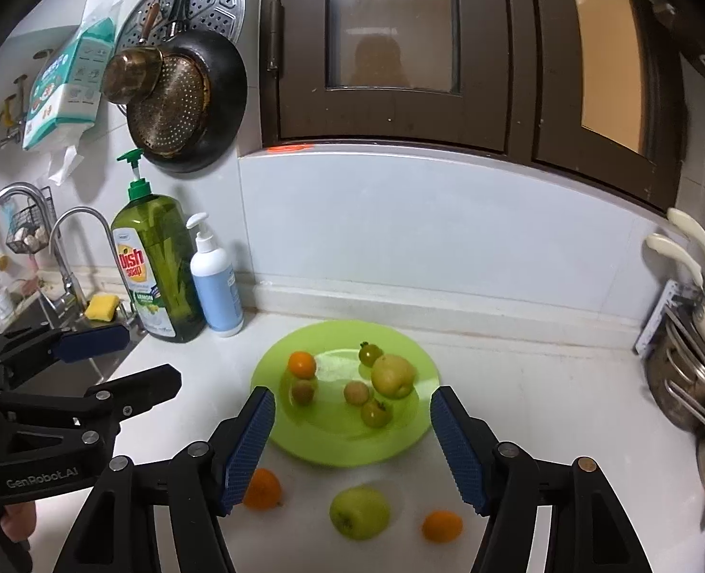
Question: What is the Euclidean distance between the point at <259, 152> and the white counter at <539, 412> (mm)? Reply in plain English.
Answer: Approximately 518 millimeters.

Question: 720 millimeters: is the point at <373, 83> farther than that from the camera?
Answer: no

Question: need distance the point at <501, 212> to the point at <152, 258>
[mm] Reply in plain English.
Answer: 457 millimeters or so.

Question: What is the distance between the camera and the point at <501, 212> (mm)? Reply in plain English.
Answer: 339 millimeters.

Question: distance camera the white counter at <539, 412>
[mm] Reply in plain English.
Answer: Close to 292 millimeters.

